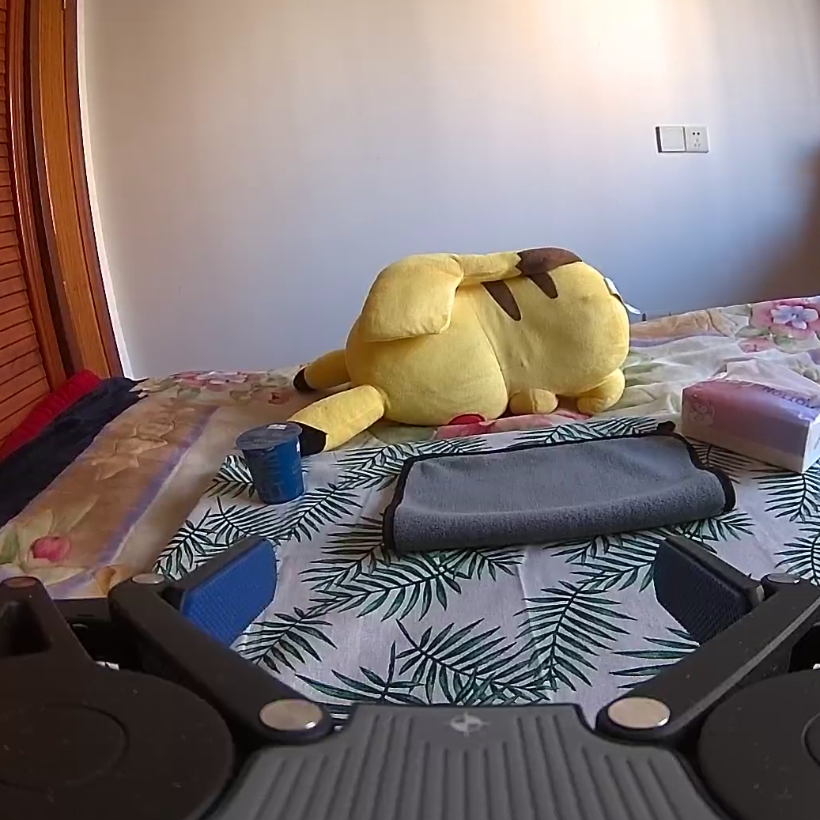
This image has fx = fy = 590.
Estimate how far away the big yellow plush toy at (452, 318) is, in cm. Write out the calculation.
True size ≈ 21.5 cm
Edge pixels: (444, 254), (466, 413)
Size in pixels = √((466 − 444)² + (413 − 254)²) = 161 px
Distance from the camera = focal length × true size ÷ size in pixels = 590 × 21.5 ÷ 161 = 78.8 cm
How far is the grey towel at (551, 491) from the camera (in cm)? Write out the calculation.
True size ≈ 28.2 cm
Edge pixels: (385, 513), (711, 470)
Size in pixels = √((711 − 385)² + (513 − 470)²) = 329 px
Distance from the camera = focal length × true size ÷ size in pixels = 590 × 28.2 ÷ 329 = 50.6 cm
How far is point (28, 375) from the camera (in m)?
0.73
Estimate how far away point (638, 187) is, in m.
1.68
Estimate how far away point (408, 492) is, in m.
0.55
